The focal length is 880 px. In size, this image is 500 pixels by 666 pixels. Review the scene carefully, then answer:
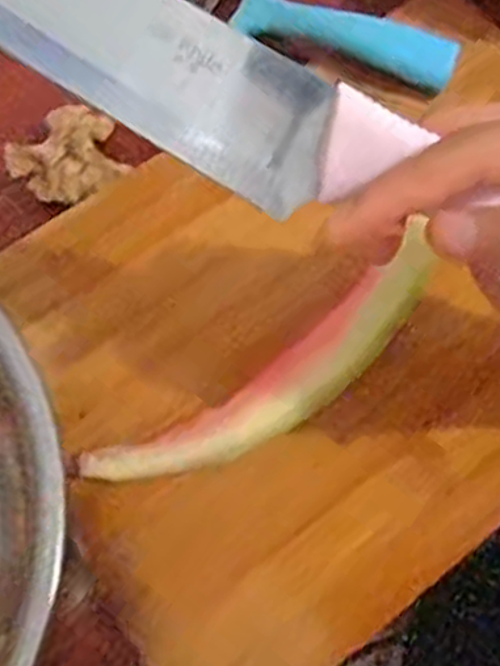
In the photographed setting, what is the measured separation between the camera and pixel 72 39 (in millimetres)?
235

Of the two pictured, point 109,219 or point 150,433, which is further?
point 109,219

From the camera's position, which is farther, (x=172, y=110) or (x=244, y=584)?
(x=244, y=584)

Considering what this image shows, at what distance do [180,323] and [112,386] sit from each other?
0.036 metres

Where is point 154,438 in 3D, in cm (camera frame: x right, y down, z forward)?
(-3.6, 3.8, 33.7)

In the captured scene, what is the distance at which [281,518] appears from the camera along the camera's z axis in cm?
33.9

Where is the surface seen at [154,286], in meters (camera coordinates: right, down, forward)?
(-0.039, -0.020, 0.361)

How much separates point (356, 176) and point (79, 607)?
0.192 metres

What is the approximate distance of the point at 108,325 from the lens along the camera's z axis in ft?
1.184

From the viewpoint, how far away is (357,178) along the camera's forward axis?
23.9 cm

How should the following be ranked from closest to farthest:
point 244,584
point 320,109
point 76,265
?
point 320,109, point 244,584, point 76,265

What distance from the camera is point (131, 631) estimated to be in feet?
1.085

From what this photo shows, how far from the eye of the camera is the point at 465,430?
1.065 feet

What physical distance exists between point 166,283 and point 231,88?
13.5cm

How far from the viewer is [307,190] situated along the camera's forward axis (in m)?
0.241

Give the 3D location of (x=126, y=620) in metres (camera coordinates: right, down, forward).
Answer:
(-0.044, 0.101, 0.332)

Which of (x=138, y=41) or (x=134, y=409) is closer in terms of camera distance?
(x=138, y=41)

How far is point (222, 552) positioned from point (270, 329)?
84 millimetres

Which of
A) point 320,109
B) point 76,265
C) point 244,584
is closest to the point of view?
point 320,109

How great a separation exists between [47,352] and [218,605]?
0.118 metres

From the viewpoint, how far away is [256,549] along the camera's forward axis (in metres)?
0.338

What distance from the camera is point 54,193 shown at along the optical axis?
0.380 meters

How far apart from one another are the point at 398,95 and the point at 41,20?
19.9 centimetres
